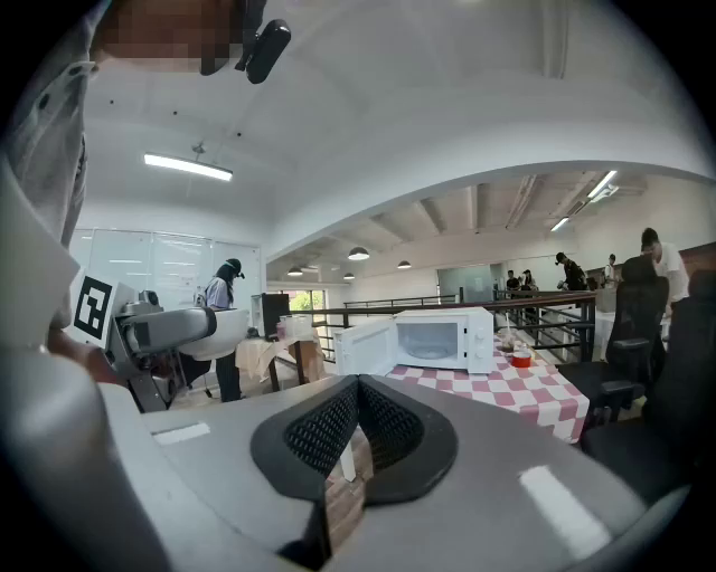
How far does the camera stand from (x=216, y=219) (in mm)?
2785

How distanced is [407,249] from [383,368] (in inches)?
281.59

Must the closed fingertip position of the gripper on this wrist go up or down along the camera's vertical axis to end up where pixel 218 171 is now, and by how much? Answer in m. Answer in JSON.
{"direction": "up", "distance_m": 1.704}

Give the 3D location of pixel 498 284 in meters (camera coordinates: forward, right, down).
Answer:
(5.611, 5.545, -0.132)

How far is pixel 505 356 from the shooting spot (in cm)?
73.8

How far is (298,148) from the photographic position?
8.201ft

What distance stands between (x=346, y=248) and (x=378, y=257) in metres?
1.58

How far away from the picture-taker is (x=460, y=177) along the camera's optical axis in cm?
140.6

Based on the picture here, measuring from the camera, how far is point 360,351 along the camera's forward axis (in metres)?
0.65

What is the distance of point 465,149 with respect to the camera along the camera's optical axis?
1.34 metres

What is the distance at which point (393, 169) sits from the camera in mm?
1863

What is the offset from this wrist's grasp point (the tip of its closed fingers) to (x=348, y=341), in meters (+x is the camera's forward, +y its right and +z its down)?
(0.485, -0.031, 0.141)

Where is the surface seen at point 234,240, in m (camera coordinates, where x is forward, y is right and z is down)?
(3.074, -2.667, -1.007)

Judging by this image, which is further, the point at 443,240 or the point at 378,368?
the point at 443,240

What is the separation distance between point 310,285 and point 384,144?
561.1 cm

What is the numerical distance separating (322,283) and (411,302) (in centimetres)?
390.2

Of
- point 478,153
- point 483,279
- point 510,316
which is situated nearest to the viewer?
point 478,153

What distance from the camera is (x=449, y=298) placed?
22.090 ft

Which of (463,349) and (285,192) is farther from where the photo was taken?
(285,192)

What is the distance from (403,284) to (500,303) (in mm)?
6095

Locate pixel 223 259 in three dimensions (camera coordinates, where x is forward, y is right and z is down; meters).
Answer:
(2.912, -2.795, -0.576)

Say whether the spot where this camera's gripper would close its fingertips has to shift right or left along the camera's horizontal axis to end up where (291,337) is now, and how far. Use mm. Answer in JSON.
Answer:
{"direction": "left", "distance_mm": 740}

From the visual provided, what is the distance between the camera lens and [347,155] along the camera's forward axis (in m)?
2.31

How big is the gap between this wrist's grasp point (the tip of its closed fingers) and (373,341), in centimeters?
65.5

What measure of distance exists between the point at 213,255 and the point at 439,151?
414.4cm

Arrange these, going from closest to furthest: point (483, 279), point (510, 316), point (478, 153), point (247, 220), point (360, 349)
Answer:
point (360, 349)
point (478, 153)
point (247, 220)
point (510, 316)
point (483, 279)

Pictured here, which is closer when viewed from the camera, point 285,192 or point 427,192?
point 427,192
